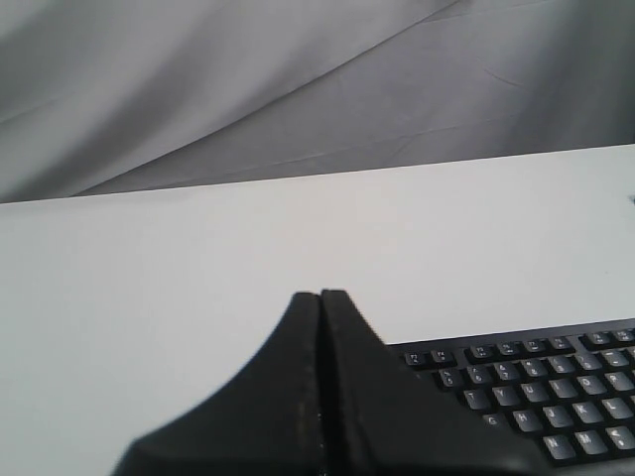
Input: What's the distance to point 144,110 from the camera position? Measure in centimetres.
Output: 87.6 cm
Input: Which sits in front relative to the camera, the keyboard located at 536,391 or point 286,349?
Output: Point 286,349
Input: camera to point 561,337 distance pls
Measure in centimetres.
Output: 35.3 cm
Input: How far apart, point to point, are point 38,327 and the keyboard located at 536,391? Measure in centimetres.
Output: 39.1 cm
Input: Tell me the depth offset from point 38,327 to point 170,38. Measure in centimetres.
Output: 39.4 cm
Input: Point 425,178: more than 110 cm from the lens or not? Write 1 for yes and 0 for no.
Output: 0
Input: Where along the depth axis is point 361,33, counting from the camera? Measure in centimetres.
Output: 88.8 cm
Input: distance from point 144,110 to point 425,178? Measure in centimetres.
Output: 53.5 cm
